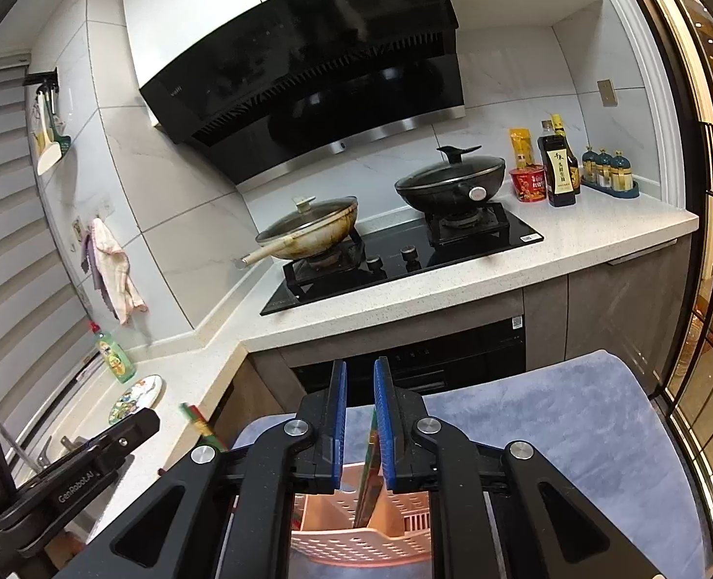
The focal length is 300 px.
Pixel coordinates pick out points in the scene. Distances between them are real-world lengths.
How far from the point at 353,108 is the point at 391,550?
1051 millimetres

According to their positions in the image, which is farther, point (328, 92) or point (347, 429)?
point (328, 92)

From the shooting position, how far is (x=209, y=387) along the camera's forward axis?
1.857 feet

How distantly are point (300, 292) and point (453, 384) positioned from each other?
48.3 cm

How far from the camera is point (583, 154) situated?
881mm

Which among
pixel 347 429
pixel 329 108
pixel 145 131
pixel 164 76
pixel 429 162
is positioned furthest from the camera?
pixel 429 162

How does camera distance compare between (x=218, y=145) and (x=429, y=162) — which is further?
(x=429, y=162)

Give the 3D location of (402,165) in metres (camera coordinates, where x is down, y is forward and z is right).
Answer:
(-0.455, 1.031, 0.167)

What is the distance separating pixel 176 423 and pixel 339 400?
0.575 meters

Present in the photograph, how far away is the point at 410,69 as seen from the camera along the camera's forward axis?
0.728 m

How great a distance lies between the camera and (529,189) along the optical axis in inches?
33.10

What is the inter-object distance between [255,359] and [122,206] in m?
0.552

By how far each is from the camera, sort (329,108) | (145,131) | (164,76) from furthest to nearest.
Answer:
(329,108) → (145,131) → (164,76)

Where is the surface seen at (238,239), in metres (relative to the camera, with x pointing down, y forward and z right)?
(-0.188, 1.060, -0.441)

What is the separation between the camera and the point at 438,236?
2.641 ft

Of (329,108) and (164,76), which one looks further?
(329,108)

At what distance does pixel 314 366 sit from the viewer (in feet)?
2.428

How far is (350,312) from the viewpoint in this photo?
645 mm

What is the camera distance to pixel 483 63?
801 millimetres

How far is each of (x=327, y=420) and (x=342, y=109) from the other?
987 mm

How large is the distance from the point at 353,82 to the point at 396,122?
207mm

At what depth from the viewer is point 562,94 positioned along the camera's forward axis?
0.787m

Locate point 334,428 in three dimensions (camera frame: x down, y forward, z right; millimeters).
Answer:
(40, 80, -6)
